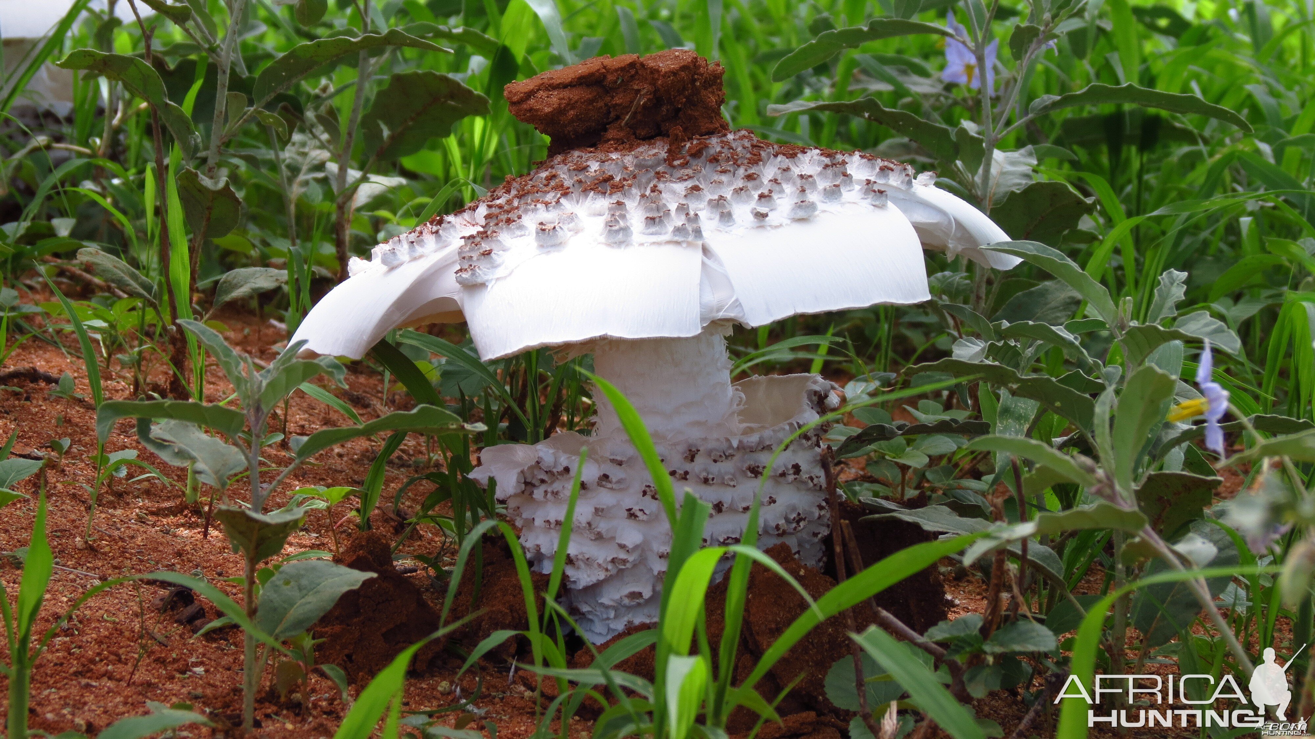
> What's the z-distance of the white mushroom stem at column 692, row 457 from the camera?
about 405 millimetres
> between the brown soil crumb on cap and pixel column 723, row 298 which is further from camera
the brown soil crumb on cap
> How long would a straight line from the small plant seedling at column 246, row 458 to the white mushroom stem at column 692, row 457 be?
about 125 millimetres
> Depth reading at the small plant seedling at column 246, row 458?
about 362 millimetres
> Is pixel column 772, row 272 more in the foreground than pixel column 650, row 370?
yes
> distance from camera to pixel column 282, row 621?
about 350 millimetres
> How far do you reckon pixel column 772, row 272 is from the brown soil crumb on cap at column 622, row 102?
about 99 millimetres
